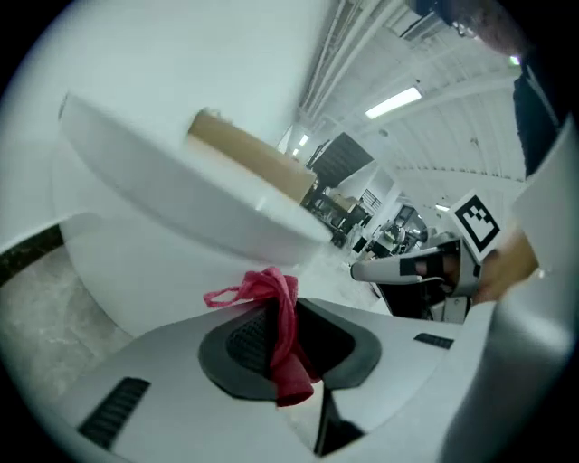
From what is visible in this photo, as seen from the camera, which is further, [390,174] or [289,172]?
[390,174]

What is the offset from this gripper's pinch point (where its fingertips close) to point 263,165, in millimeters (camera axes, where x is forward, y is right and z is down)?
(564, -124, -410)

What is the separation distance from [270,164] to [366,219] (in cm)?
358.5

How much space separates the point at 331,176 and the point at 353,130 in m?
1.558

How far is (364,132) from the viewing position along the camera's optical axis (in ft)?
7.785

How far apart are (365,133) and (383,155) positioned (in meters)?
0.739

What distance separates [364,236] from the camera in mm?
3106

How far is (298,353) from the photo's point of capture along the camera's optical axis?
3.78 inches

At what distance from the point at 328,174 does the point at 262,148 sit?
382.8 centimetres

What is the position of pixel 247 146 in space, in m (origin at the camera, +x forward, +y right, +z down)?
(0.634, -0.200, -0.454)

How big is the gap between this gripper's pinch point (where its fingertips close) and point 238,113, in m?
1.341

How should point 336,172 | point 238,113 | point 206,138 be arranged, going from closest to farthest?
1. point 206,138
2. point 238,113
3. point 336,172

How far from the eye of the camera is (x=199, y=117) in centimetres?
54.7

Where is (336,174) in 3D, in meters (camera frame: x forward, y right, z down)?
(3.914, 1.597, -1.848)

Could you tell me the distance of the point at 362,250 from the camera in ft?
10.613

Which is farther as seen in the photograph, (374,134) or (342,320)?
(374,134)

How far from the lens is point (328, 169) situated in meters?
3.832

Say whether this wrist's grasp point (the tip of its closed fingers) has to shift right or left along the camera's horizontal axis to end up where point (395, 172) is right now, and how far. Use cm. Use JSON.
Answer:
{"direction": "right", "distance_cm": 291.8}

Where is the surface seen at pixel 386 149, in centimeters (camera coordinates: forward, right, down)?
(241.4, 230.6, -191.4)

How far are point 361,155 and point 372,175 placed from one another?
0.628m

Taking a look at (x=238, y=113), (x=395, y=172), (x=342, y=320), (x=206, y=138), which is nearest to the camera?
(x=342, y=320)

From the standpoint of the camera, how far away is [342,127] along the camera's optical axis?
2.593 meters

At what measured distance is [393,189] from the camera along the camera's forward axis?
3.078m

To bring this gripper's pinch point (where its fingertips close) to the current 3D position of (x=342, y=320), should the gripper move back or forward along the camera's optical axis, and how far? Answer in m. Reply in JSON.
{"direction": "back", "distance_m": 0.042}

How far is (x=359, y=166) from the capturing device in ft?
11.341

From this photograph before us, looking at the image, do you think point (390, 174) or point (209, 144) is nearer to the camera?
point (209, 144)

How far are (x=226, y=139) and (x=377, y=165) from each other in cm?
387.6
